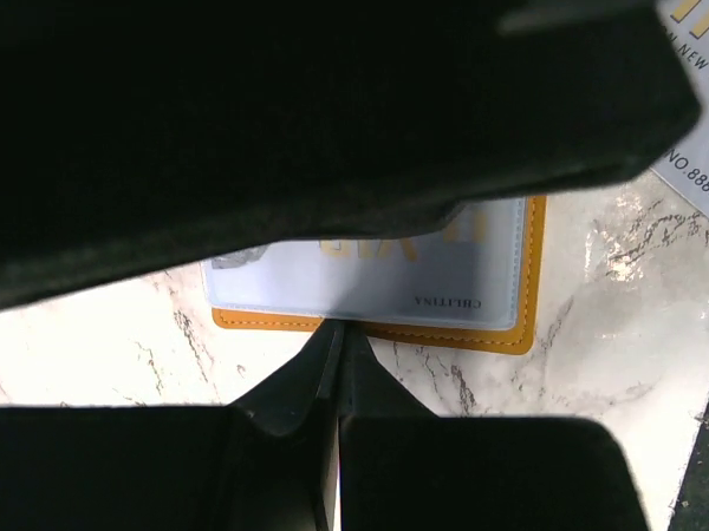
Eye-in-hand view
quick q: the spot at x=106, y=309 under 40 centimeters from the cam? yes
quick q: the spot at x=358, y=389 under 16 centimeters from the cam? yes
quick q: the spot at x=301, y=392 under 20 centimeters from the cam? yes
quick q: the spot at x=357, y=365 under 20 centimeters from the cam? yes
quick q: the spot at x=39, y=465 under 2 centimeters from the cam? no
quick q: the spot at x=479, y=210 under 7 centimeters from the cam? no
